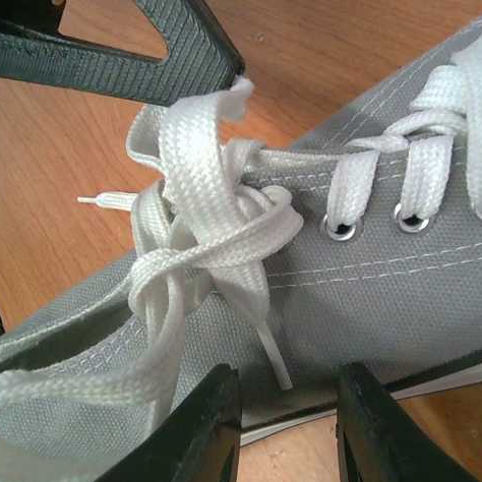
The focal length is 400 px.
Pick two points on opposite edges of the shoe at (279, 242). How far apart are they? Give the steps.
True size ~ 8.8 cm
Edges: (237, 80), (324, 414)
Size in the image = sqrt((324 - 237)**2 + (414 - 80)**2) = 345 px
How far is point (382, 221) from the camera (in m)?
0.090
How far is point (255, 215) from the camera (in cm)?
8.1
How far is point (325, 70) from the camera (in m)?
0.174
